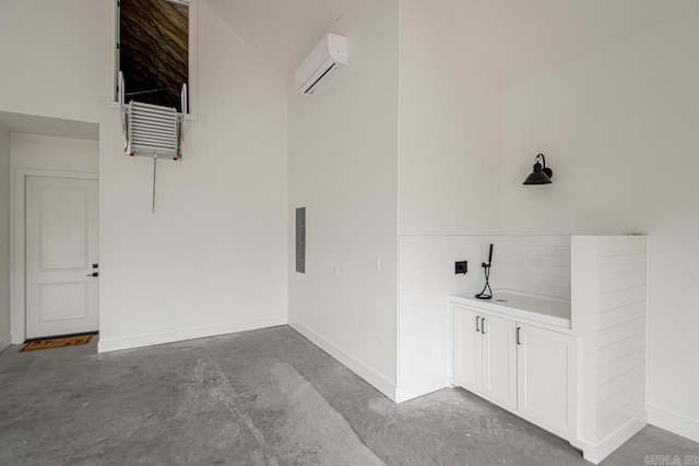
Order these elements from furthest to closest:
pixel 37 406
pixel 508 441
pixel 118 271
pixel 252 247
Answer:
pixel 252 247 → pixel 118 271 → pixel 37 406 → pixel 508 441

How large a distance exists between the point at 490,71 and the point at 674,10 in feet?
4.38

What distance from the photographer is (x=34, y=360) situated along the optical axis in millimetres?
3811

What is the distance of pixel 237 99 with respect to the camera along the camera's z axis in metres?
4.82

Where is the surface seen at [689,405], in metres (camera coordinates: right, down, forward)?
(2.38, 1.21, 2.36)

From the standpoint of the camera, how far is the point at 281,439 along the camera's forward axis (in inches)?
94.0

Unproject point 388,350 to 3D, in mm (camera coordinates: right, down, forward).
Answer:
(342, 1039, 2973)

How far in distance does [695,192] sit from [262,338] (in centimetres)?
452

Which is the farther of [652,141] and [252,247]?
[252,247]

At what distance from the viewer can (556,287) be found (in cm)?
302

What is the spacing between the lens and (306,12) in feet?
12.0

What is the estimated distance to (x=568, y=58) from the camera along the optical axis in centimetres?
295

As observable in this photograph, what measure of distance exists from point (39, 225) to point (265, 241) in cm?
294

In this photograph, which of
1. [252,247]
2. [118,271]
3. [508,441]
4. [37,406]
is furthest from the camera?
[252,247]

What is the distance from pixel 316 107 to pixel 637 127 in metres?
3.17

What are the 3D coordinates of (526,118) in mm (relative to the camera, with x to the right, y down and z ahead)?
(1744, -1127, 3316)

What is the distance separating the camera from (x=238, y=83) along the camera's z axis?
4.84 metres

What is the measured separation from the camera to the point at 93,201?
477 cm

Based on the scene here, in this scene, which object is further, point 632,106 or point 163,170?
point 163,170

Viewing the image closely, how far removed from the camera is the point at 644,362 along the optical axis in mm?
2541

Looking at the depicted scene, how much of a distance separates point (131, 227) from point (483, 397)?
14.3ft

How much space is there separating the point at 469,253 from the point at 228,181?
132 inches
